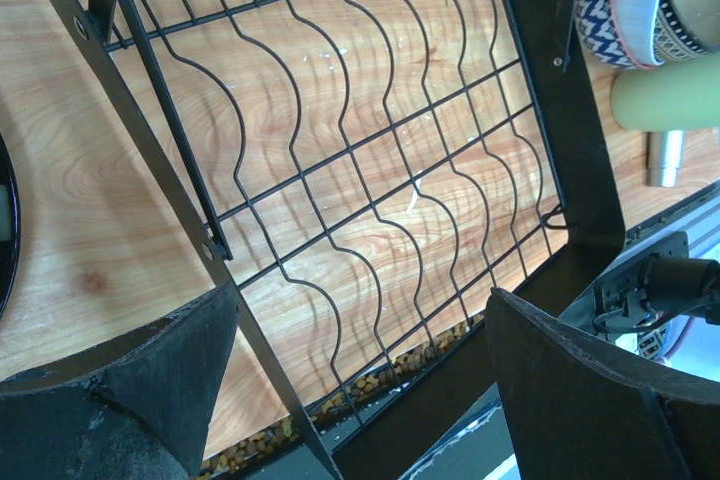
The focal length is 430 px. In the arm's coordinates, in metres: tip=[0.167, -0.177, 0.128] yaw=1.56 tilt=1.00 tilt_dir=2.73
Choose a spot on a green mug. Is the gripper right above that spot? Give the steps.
Green mug: at (697, 94)
Where the gripper would land: (258, 273)
Offset right in the image ≈ 0.364 m
Offset up in the image ≈ 0.150 m
Image right, in the arm's axes = (cos(yaw), sin(yaw)) = (cos(1.56), sin(1.56)) = (0.011, 1.000)
Image up, in the arm's axes = (-sin(yaw), cos(yaw)) = (-1.000, 0.011)
Move = offset right * image right + offset up * image up = 0.364 * (0.011, 1.000) + 0.150 * (-1.000, 0.011) = (-0.146, 0.366) m
Target = tip + move = (0.167, -0.177) + (-0.146, 0.366) = (0.021, 0.189) m
Length of the move = sqrt((-0.146)^2 + 0.366^2) = 0.394 m
Lined up (within 0.02 m)? 0.394 >= 0.02, so no
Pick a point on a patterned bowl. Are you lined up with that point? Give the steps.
Patterned bowl: at (697, 22)
Where the gripper would land: (258, 273)
Offset right in the image ≈ 0.309 m
Offset up in the image ≈ 0.188 m
Image right, in the arm's axes = (cos(yaw), sin(yaw)) = (cos(1.56), sin(1.56)) = (0.011, 1.000)
Image up, in the arm's axes = (-sin(yaw), cos(yaw)) = (-1.000, 0.011)
Move = offset right * image right + offset up * image up = 0.309 * (0.011, 1.000) + 0.188 * (-1.000, 0.011) = (-0.185, 0.311) m
Target = tip + move = (0.167, -0.177) + (-0.185, 0.311) = (-0.018, 0.134) m
Length of the move = sqrt((-0.185)^2 + 0.311^2) = 0.362 m
Lined up (within 0.02 m)? 0.362 >= 0.02, so no
